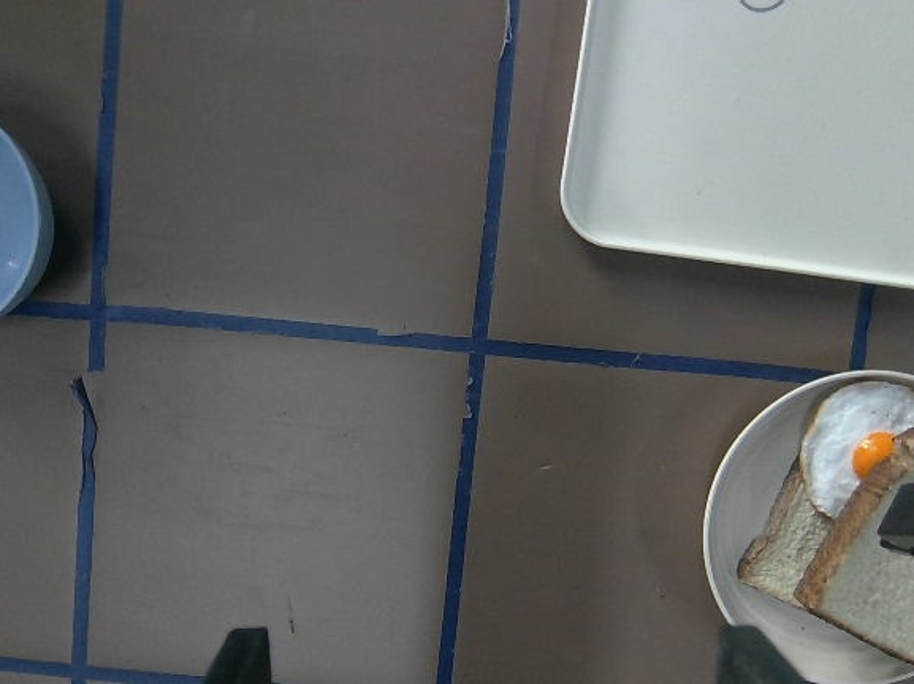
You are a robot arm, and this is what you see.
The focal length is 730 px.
I need to move sideways to line up with the bread at (872, 589), and the move is 25.2cm right.
The approach depth from the fingertips to the bread at (872, 589) is about 27.5cm.
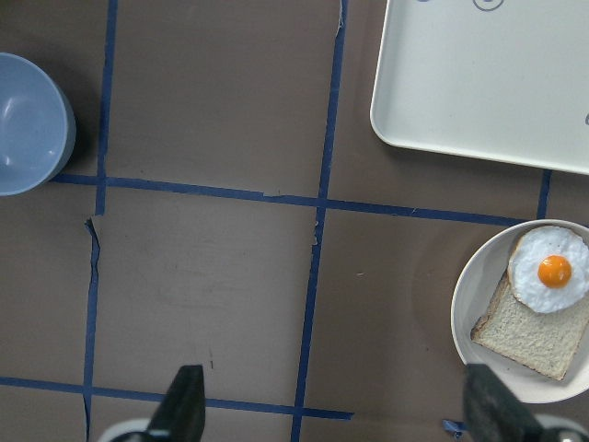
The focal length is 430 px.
I need to move sideways to line up with the bread at (540, 341), and the move is 24.8cm right.
The approach depth from the fingertips to the bread at (540, 341) is about 29.1cm.
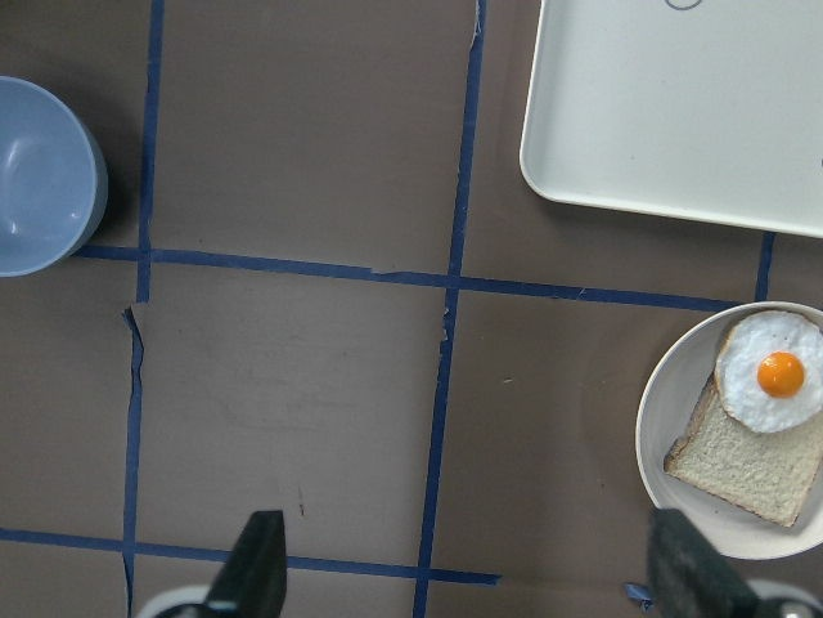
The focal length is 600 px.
I need to move sideways to line up with the bread at (764, 473), and the move is 25.5cm right.
The approach depth from the fingertips to the bread at (764, 473) is about 29.1cm.
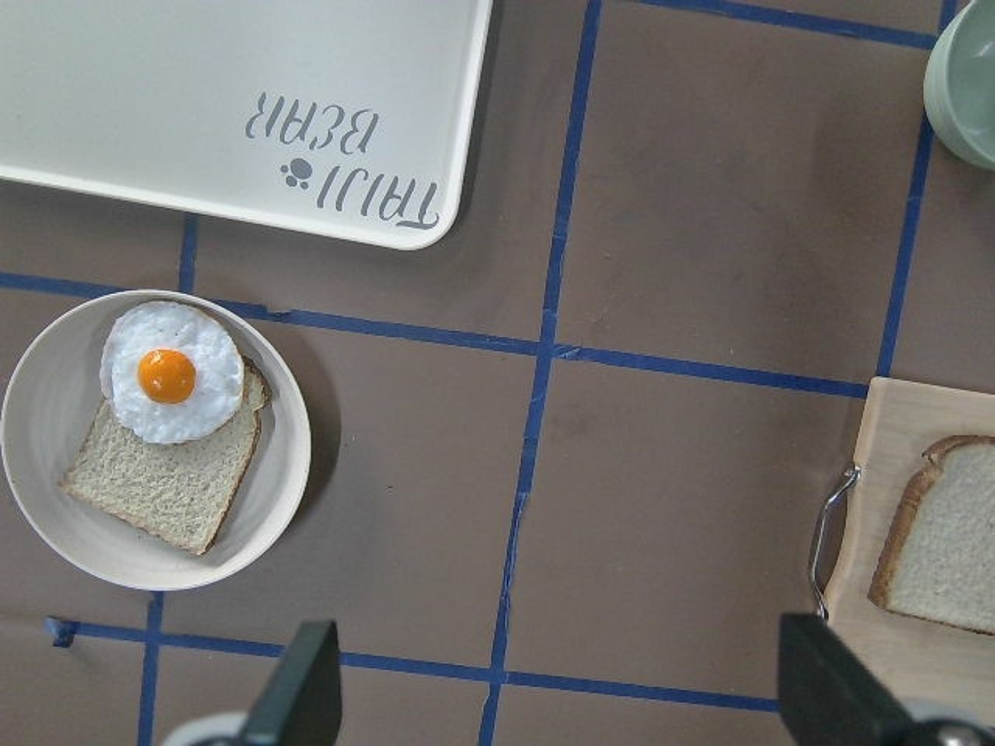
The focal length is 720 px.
I need to move sideways to line up with the bread at (935, 574), and the move is 28.5cm right.
The approach depth from the fingertips to the bread at (935, 574) is about 32.4cm.
